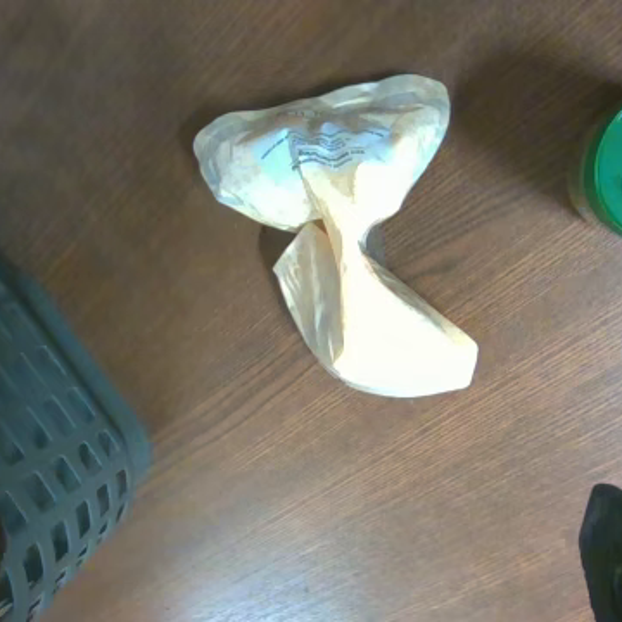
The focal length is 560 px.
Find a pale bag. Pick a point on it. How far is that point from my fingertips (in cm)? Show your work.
Where the fingertips would meet: at (296, 514), depth ≈ 9.5 cm
Pale bag: at (311, 163), depth ≈ 27.0 cm
Ahead = object depth - fingertip depth = 27.0 - 9.5 = 17.5 cm
Right of the fingertips ≈ 0.7 cm
Down from the fingertips ≈ -10.5 cm
Distance = √(ahead² + right² + down²) = √(17.5² + 0.7² + (-10.5)²) = 20.4 cm
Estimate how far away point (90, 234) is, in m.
0.408
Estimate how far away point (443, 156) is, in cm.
32.1
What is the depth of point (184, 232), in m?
0.383
